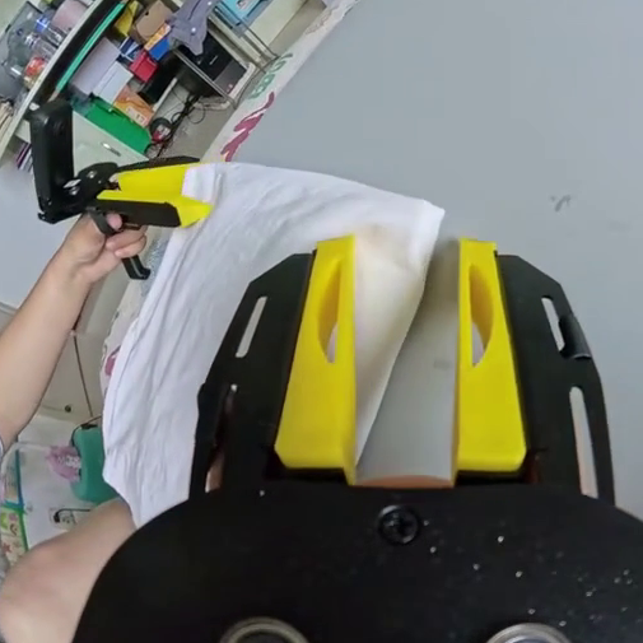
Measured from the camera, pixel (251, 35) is 1445 mm away.
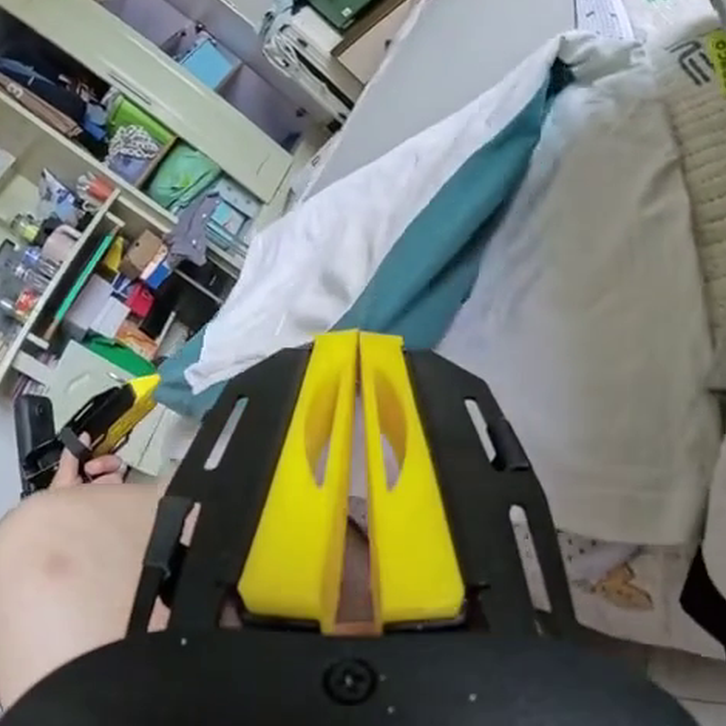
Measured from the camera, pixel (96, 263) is 1956 mm away.
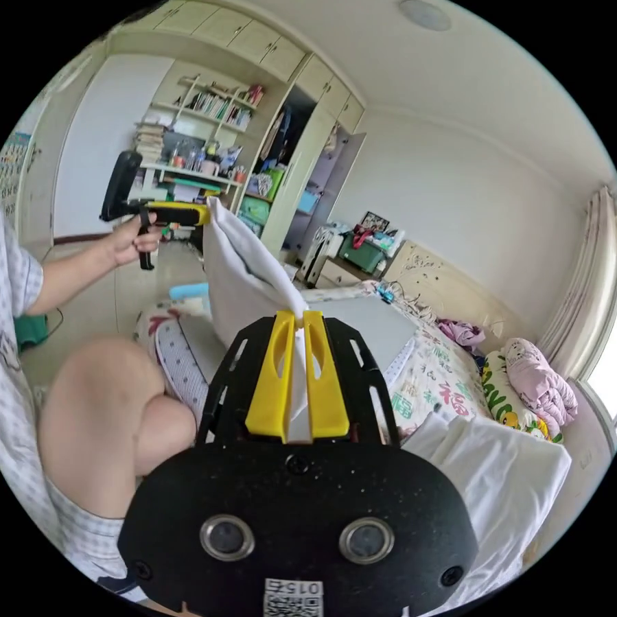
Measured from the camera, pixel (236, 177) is 1653 mm away.
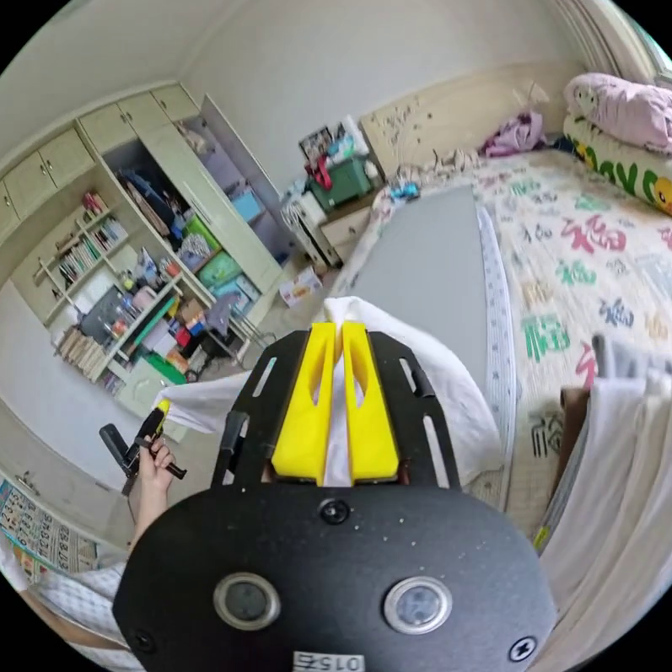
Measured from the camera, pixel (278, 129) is 1626 mm away.
